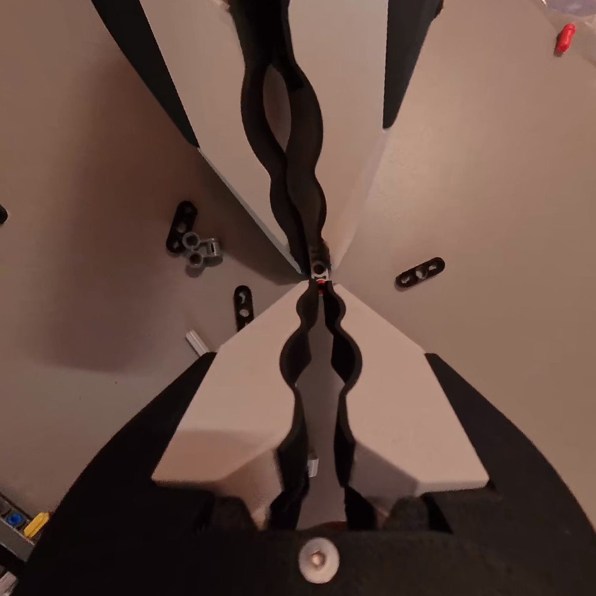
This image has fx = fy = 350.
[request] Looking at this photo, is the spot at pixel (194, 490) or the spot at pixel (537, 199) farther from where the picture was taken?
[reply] The spot at pixel (537, 199), it's more distant.
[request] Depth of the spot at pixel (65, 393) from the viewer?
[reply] I'd estimate 16.1 centimetres.
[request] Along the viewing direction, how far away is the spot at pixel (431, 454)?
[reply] The spot at pixel (431, 454) sits about 6.5 centimetres away.
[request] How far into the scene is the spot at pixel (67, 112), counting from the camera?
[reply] Its depth is about 16.5 centimetres.
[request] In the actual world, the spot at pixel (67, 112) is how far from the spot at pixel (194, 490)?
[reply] Looks like 17.4 centimetres.
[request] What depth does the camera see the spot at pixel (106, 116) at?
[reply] The spot at pixel (106, 116) sits about 16.5 centimetres away.
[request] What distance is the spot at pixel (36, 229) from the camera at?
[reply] Around 16.3 centimetres.
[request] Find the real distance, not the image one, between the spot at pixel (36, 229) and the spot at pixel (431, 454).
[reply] roughly 18.1 centimetres
